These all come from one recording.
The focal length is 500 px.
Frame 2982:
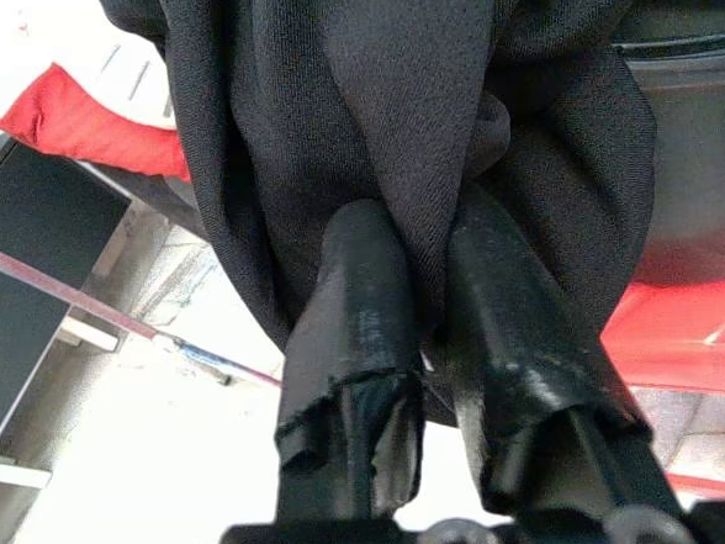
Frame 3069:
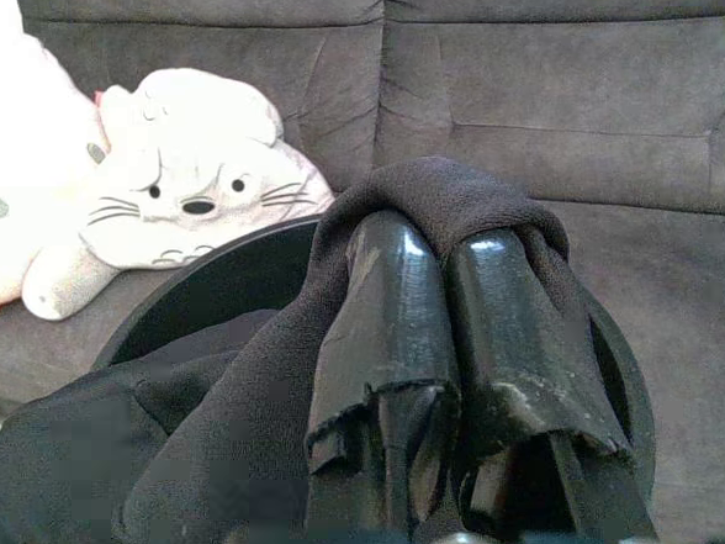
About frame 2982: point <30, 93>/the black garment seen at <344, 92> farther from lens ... point <30, 93>
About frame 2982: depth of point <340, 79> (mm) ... 77
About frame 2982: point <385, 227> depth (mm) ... 74
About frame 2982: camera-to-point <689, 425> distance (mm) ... 662
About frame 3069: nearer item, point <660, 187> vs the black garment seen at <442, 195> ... black garment seen at <442, 195>
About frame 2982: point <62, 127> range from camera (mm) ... 765
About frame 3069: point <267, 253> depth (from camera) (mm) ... 397
